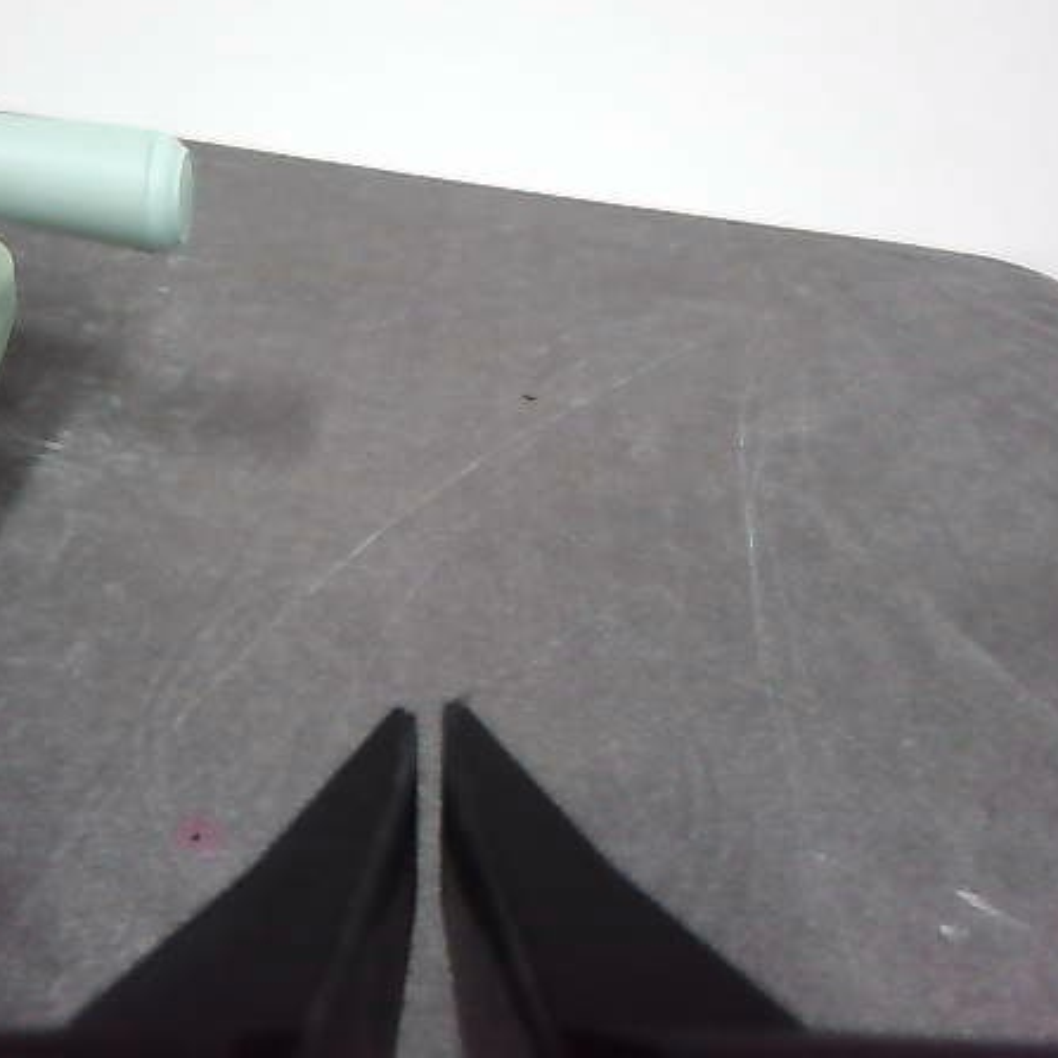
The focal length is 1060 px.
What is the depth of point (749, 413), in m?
0.47
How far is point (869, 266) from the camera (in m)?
0.67
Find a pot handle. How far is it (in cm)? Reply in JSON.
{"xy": [107, 183], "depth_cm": 28.0}
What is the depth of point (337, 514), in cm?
36.3
